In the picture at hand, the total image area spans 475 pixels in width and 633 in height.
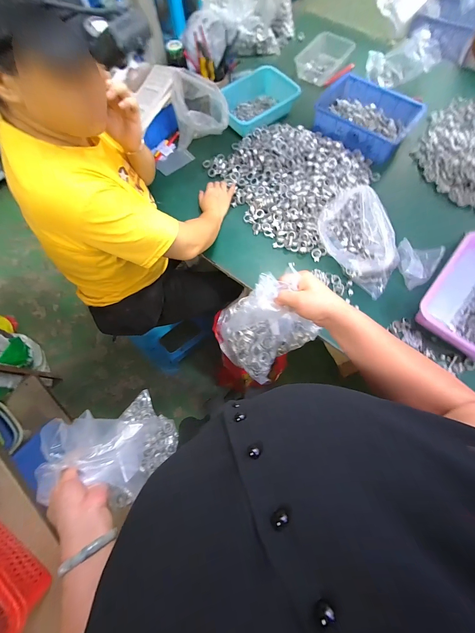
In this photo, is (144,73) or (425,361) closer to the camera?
(425,361)

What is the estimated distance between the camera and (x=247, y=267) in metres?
0.73

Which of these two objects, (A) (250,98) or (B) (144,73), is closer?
(B) (144,73)

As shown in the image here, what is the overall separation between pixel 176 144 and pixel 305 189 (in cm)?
51.0

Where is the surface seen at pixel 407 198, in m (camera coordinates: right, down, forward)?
(0.556, -0.386, 0.803)

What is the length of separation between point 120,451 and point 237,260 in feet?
1.78

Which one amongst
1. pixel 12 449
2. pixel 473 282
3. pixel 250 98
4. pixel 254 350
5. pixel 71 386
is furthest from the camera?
pixel 71 386

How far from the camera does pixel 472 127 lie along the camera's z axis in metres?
0.81

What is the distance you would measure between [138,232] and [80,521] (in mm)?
468

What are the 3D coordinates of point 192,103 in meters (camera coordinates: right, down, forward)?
(-0.157, -0.734, 0.847)

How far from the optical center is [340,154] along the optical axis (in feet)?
2.44

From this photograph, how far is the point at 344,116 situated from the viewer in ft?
2.71

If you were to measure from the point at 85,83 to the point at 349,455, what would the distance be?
59.1cm

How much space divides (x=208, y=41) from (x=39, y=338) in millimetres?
1630

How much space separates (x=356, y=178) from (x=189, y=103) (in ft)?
2.04

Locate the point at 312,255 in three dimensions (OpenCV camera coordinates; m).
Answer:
(0.214, -0.176, 0.703)

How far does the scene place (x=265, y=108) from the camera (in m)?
0.90

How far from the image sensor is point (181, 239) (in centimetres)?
54.3

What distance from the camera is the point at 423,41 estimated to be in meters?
0.81

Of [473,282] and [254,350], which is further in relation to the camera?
[473,282]

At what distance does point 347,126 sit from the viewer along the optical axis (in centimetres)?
79.1

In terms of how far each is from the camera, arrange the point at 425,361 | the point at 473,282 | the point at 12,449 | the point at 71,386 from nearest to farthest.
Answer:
the point at 425,361, the point at 473,282, the point at 12,449, the point at 71,386

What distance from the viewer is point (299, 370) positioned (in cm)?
126.6
